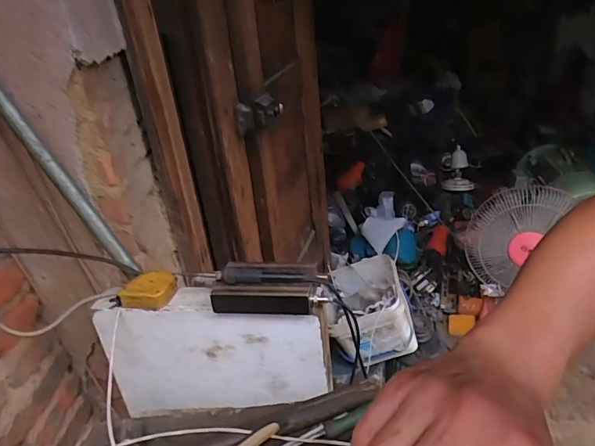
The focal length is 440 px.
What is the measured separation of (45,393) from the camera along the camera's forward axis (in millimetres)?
833

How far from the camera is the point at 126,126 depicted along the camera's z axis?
2.728 ft

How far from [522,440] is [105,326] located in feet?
2.219

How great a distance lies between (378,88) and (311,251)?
5.018 ft

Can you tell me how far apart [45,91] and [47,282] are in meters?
0.355

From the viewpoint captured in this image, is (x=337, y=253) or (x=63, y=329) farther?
(x=337, y=253)

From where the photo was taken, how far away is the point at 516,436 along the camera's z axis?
18.4cm

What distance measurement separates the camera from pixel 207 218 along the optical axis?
1051 millimetres

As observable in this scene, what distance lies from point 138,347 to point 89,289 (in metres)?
0.188

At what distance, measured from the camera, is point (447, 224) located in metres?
1.983

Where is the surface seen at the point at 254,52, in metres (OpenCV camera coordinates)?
(-0.104, -0.416, 1.090)

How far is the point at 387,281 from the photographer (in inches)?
49.73

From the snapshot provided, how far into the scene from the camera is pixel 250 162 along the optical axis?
1.020 meters

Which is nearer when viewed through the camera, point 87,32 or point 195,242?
point 87,32

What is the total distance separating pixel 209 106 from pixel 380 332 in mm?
690

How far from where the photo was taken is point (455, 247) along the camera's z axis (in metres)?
1.945

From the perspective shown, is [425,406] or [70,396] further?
[70,396]

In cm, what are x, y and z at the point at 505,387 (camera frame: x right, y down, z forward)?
(10.2, 8.1, 20.9)

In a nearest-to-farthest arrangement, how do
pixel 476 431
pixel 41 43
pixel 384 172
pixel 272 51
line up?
pixel 476 431 < pixel 41 43 < pixel 272 51 < pixel 384 172

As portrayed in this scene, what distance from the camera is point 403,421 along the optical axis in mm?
206

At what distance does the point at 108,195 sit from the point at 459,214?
165.8 cm

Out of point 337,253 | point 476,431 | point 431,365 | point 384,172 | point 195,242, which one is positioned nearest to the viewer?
point 476,431

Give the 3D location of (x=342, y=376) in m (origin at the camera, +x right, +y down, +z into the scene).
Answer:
(0.127, 0.428, 1.223)
